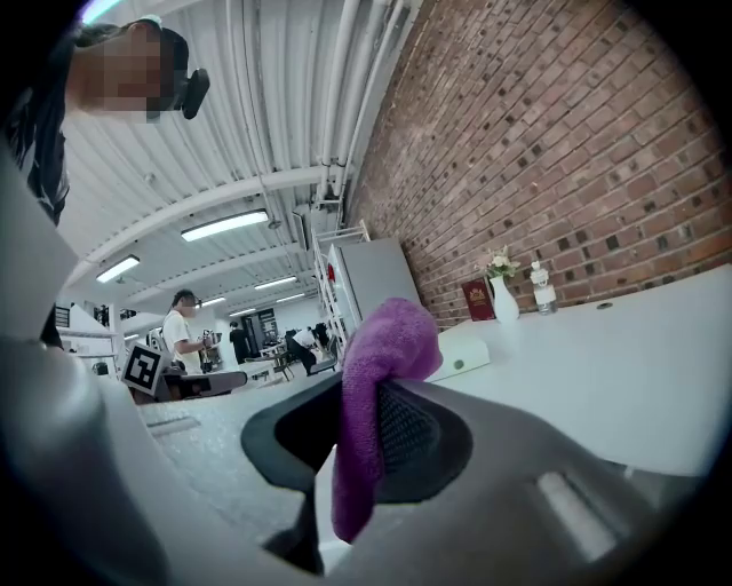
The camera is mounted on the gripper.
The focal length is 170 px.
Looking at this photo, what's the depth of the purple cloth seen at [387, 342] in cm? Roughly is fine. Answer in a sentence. It's roughly 10 cm from the lens.
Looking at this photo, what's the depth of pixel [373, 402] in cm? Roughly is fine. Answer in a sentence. It's roughly 9 cm from the lens.
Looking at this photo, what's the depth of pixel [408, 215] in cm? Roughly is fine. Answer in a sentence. It's roughly 127 cm from the lens.
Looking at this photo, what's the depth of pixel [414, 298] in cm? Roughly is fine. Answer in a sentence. It's roughly 130 cm from the lens.
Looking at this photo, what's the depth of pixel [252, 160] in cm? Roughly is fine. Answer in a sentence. It's roughly 153 cm from the lens.
